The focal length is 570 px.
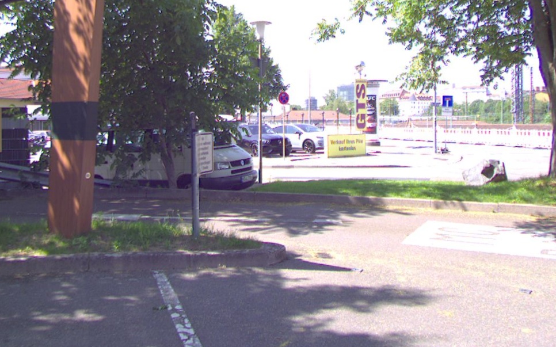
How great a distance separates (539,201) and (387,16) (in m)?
6.90

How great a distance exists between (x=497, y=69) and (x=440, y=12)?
1.89m

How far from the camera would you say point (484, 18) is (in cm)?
1323

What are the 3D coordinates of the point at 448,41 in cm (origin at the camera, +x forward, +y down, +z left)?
(1579, -345, -457)

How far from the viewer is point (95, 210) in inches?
350

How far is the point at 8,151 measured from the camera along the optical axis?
1066cm

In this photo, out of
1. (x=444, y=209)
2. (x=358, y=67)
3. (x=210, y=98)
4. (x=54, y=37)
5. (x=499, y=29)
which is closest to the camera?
(x=54, y=37)

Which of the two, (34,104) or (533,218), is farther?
(34,104)

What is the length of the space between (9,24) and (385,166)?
17.3 metres

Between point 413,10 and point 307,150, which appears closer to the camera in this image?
point 413,10

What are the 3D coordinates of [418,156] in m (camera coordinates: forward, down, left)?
(28.44, -0.83, -6.65)

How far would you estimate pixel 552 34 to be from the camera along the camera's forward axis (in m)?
11.0

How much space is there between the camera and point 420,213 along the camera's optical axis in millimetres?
9179

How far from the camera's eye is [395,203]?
9961mm

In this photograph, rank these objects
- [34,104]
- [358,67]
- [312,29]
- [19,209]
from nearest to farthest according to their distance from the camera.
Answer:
[19,209]
[312,29]
[358,67]
[34,104]

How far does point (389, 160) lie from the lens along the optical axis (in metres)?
26.7

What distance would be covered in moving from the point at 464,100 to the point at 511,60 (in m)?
17.1

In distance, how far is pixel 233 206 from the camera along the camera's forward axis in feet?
31.1

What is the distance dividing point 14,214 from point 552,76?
951 centimetres

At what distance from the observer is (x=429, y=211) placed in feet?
30.9

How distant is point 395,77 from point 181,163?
5.45 meters

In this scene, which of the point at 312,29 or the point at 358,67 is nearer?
the point at 312,29

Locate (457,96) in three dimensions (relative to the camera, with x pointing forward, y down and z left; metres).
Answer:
(30.82, -3.89, -9.25)
